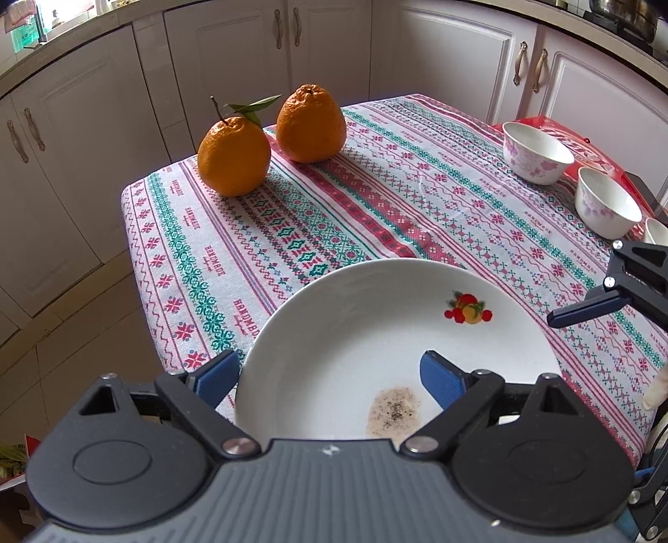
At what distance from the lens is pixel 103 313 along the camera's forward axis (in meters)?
0.873

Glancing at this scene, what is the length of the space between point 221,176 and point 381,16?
3.555ft

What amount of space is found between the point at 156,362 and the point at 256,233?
0.745 meters

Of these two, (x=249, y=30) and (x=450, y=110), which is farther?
(x=249, y=30)

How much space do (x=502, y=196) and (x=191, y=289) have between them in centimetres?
34.4

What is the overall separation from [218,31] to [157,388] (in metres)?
0.957

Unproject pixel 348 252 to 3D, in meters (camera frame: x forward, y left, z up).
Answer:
(0.261, -0.015, 0.024)

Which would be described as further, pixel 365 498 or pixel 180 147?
pixel 180 147

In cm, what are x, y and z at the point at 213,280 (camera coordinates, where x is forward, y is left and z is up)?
(24.3, 9.6, 0.0)

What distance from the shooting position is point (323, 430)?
15.0cm

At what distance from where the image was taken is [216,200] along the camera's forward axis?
12.19 inches

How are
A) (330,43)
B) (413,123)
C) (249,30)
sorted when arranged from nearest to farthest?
1. (413,123)
2. (249,30)
3. (330,43)

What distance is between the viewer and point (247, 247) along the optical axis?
26.6 cm

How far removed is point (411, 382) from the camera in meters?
0.167

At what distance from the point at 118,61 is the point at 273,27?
476 millimetres

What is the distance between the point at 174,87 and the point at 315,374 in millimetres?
897

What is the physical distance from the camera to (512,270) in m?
0.251

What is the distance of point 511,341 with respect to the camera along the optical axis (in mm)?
161

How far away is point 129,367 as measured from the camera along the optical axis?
2.549 ft

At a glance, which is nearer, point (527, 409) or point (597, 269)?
point (527, 409)

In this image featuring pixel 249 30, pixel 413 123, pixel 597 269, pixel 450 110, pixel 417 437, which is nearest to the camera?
pixel 417 437

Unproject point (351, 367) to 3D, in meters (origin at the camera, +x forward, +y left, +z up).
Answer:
(0.172, -0.012, -0.049)

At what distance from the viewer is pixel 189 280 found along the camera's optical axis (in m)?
0.241
